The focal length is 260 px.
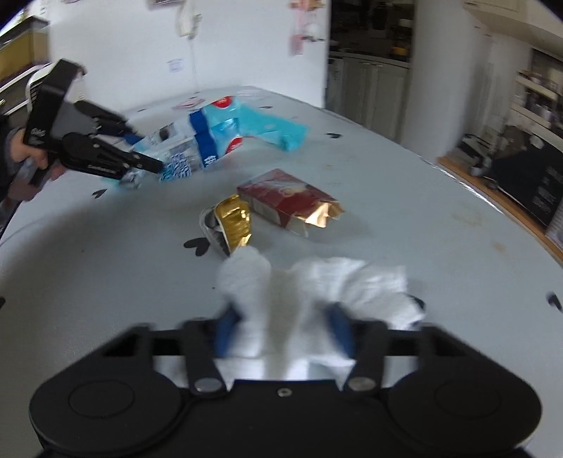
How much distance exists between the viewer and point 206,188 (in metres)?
0.295

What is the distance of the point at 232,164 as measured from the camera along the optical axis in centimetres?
34.2

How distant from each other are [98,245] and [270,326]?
0.217 metres

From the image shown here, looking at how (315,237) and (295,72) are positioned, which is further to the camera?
(295,72)

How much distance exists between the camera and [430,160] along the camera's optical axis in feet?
5.908

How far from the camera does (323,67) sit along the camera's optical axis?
1027 millimetres

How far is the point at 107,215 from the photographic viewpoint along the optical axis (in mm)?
259

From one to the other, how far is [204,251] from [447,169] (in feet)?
6.646

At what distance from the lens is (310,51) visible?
37.22 inches

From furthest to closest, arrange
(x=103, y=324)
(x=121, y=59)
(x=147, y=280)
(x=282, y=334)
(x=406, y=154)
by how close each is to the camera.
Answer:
(x=121, y=59) > (x=406, y=154) > (x=147, y=280) > (x=103, y=324) > (x=282, y=334)

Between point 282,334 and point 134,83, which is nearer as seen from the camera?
point 282,334

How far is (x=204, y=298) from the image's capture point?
0.180 m

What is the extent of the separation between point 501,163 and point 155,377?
2049mm

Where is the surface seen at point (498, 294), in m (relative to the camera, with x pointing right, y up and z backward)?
(0.192, -0.046, -0.177)

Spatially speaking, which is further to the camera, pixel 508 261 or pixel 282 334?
pixel 508 261

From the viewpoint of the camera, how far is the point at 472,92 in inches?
54.91

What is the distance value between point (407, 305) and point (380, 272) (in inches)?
1.10

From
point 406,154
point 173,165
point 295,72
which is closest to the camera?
point 173,165

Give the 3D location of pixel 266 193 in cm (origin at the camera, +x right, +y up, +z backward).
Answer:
(-1.9, 4.7, -23.7)

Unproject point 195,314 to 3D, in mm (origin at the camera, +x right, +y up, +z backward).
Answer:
(-64, -49, -169)

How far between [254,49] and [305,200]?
0.996 meters

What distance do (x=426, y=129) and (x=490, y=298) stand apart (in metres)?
2.046

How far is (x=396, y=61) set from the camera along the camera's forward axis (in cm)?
168.6
